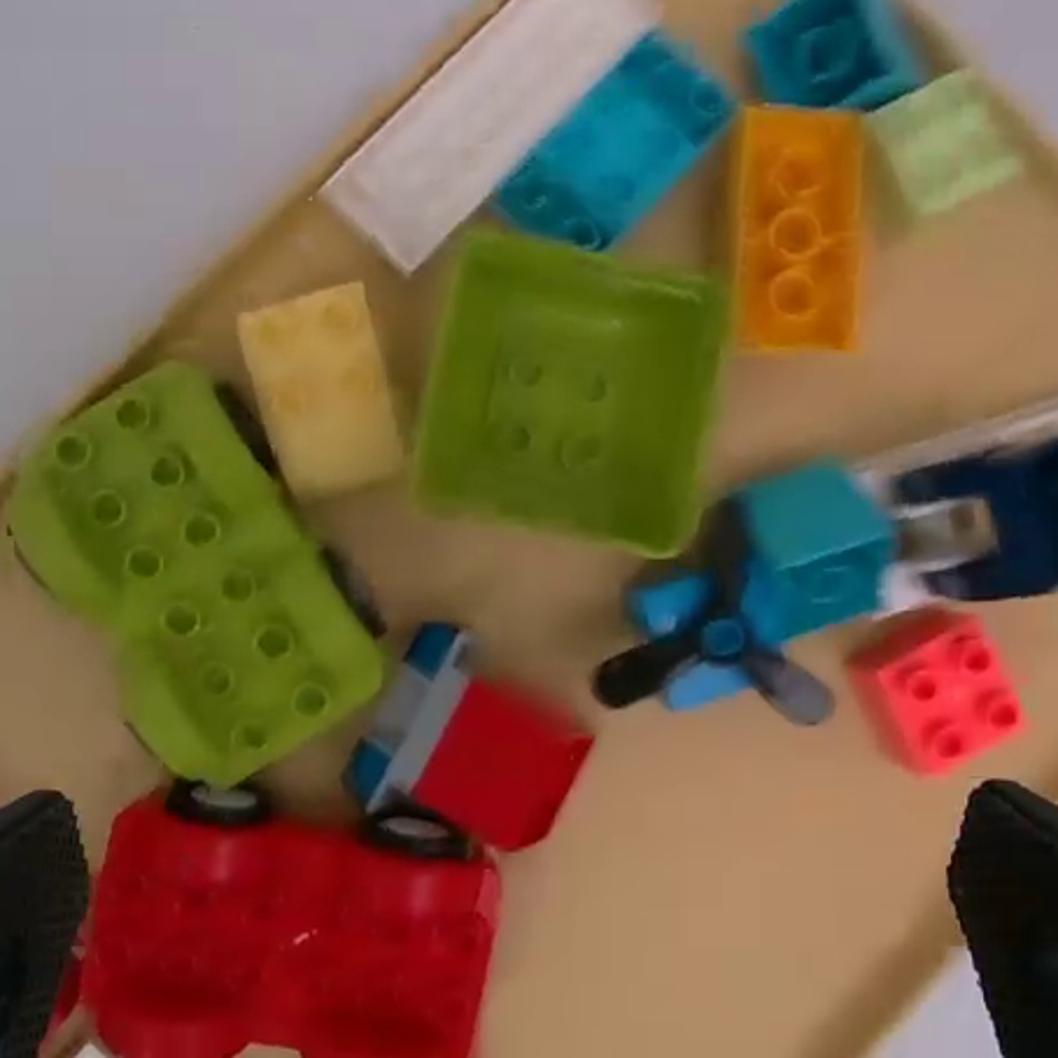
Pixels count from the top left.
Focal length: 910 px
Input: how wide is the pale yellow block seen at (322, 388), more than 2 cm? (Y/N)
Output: Y
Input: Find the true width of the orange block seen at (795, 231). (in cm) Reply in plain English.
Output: The orange block seen at (795, 231) is approximately 3.5 cm in width.
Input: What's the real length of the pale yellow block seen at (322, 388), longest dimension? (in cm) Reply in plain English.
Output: At its longest, the pale yellow block seen at (322, 388) measures roughly 5.1 cm.
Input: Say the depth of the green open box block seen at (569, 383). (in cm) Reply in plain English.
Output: The green open box block seen at (569, 383) appears at a camera distance of 22.6 cm.
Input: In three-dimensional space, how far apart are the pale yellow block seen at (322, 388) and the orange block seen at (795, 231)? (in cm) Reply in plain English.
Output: Between the pale yellow block seen at (322, 388) and the orange block seen at (795, 231), the distance is 12.9 cm.
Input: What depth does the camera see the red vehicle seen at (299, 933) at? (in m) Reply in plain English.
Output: The distance between the lens and the red vehicle seen at (299, 933) is 0.215 m.
